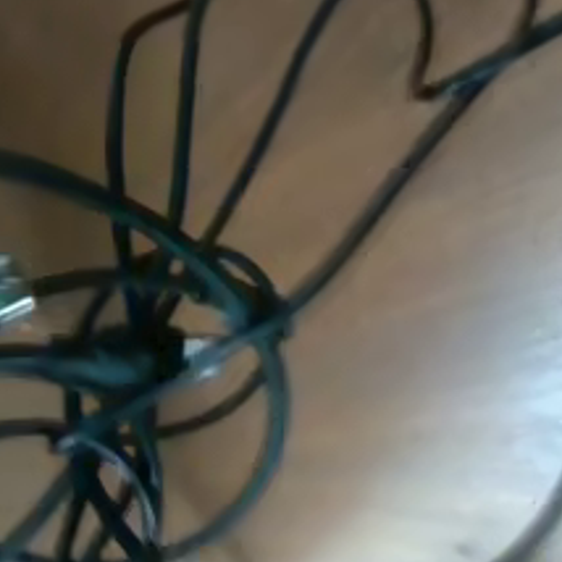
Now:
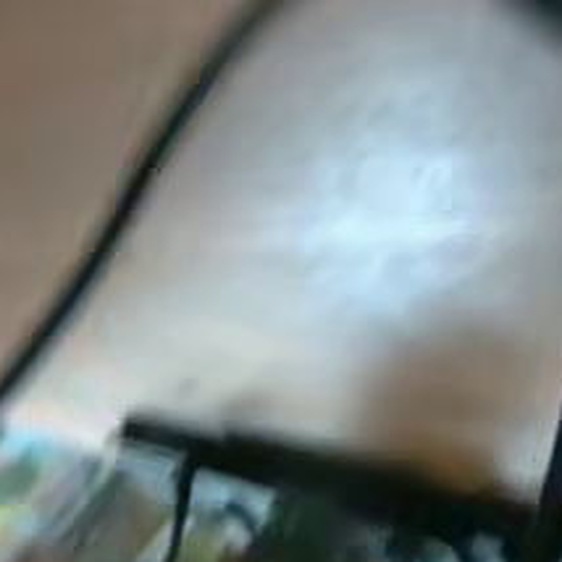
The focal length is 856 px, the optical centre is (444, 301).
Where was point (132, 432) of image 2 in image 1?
out of view
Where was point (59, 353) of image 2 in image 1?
[353, 528]
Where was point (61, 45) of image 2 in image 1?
[364, 271]
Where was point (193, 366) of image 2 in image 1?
[471, 530]
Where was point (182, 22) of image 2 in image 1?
[457, 242]
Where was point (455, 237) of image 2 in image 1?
out of view
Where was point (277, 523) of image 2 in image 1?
out of view
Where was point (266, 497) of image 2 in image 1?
out of view
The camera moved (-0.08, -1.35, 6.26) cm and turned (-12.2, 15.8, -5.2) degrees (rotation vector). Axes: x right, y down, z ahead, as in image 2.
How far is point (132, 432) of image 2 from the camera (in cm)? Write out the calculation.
Match in image 1: out of view, so can't triangulate
Depth: about 58.2 cm
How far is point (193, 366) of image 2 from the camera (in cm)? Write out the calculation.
Match in image 1: (471, 530)
Lens distortion: small
Without the rotation = (471, 530) rotated by (12.2, -15.8, 5.2) degrees = (220, 337)
Disparity in y = 337 - 366 = -29 px
Pixels from centre = 337 - 301 = 36 px
Depth = (focal length * move down - pixels from centre * move ahead) / disparity = (856 * (-1.35) - 36 * 6.26) / (-29) = (-1155.6 - 225.36) / (-29) = -1380.96 / (-29) = 47.6 cm
